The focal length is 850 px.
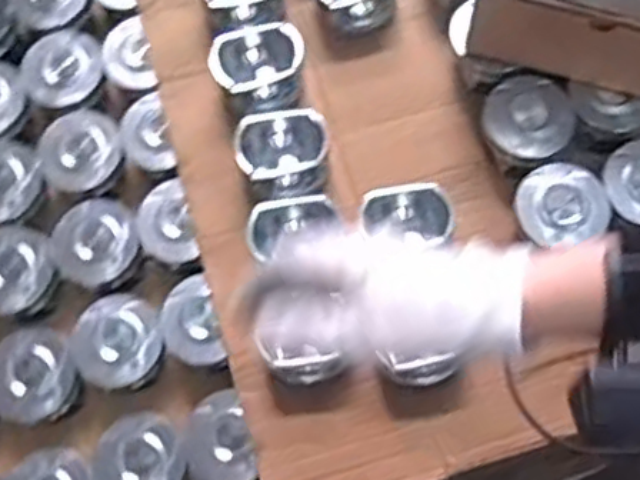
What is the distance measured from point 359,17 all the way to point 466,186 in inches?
7.18

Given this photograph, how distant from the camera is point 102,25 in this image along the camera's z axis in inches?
33.02

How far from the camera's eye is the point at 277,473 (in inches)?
26.28

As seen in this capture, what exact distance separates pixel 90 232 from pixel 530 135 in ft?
1.256

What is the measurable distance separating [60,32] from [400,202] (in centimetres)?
37.7

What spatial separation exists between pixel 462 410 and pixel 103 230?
0.340 meters

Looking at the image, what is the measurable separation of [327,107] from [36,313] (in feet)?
1.053

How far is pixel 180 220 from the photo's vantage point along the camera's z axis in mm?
738

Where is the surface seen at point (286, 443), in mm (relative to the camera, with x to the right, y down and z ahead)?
(-26, 160, 673)

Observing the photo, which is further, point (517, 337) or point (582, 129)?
point (582, 129)

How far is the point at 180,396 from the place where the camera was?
75.3 cm

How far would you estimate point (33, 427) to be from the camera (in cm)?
73.8

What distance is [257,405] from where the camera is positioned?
26.66 inches

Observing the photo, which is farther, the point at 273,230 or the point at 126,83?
the point at 126,83

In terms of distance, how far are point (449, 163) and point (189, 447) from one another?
0.323 m

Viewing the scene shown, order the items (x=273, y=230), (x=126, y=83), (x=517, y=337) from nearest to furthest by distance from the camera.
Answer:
(x=517, y=337) → (x=273, y=230) → (x=126, y=83)

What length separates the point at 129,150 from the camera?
76.8 centimetres

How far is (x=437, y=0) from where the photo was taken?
0.796m

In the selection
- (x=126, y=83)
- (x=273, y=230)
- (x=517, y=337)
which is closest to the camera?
(x=517, y=337)

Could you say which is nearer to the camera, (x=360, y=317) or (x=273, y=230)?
(x=360, y=317)

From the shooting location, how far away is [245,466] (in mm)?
674

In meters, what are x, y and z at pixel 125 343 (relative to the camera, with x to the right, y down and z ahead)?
(-0.162, 0.086, 0.720)

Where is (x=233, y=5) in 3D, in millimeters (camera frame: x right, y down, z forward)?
(-76, -208, 760)
